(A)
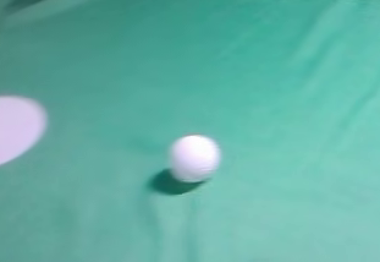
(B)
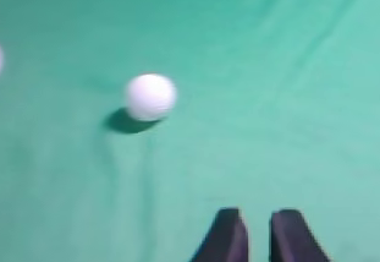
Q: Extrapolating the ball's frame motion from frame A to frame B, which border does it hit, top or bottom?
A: top
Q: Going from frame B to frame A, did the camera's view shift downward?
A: no
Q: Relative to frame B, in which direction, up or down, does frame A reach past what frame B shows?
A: up
